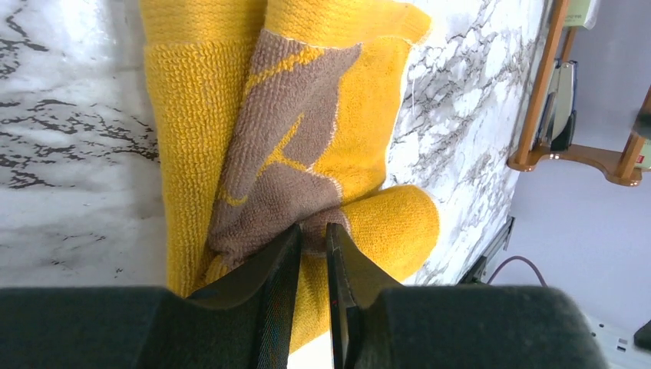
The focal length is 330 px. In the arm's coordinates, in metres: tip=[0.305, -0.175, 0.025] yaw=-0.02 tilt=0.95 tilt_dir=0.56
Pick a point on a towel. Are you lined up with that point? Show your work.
Towel: at (274, 72)
Spot straight below the gripper: (312, 230)
Offset right in the image ~ -0.030 m
Offset up in the image ~ 0.069 m
Image right, in the arm's axes = (cos(yaw), sin(yaw)) = (cos(-0.02), sin(-0.02)) = (1.000, -0.020)
Image up, in the arm's axes = (-sin(yaw), cos(yaw)) = (0.020, 1.000)
Move = offset right * image right + offset up * image up = -0.030 * (1.000, -0.020) + 0.069 * (0.020, 1.000) = (-0.029, 0.070) m
Target = tip + move = (0.305, -0.175) + (-0.029, 0.070) = (0.276, -0.105) m
Distance to move = sqrt((-0.029)**2 + 0.070**2) = 0.076 m
Lined up (within 0.02 m)? 0.076 >= 0.02, so no
